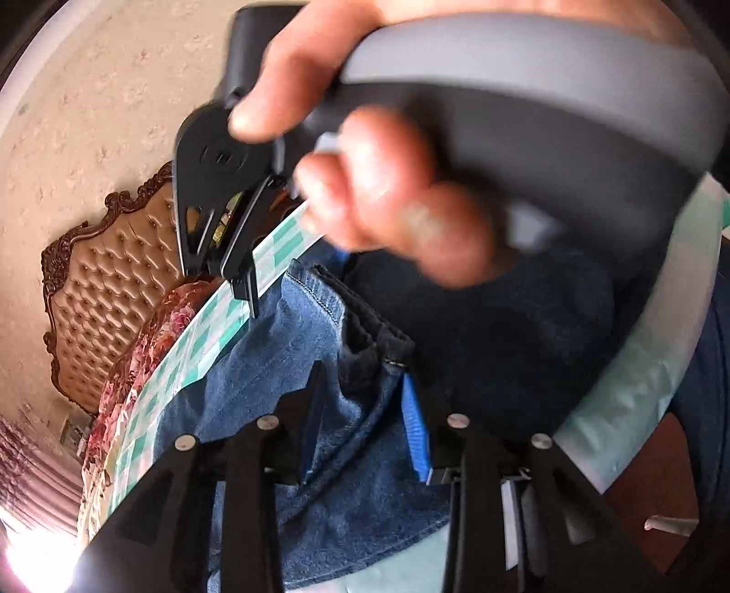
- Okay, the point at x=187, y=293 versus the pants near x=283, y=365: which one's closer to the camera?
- Checking the point at x=187, y=293 against the pants near x=283, y=365, the one with less depth is the pants near x=283, y=365.
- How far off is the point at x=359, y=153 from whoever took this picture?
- From the lens, the point at x=359, y=153 is about 5.3 cm away.
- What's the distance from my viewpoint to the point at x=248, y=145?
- The point at x=248, y=145 appears at a camera distance of 10.0 cm.
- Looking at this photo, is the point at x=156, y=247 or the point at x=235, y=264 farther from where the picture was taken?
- Checking the point at x=156, y=247 against the point at x=235, y=264, the farther from the camera turns out to be the point at x=156, y=247.
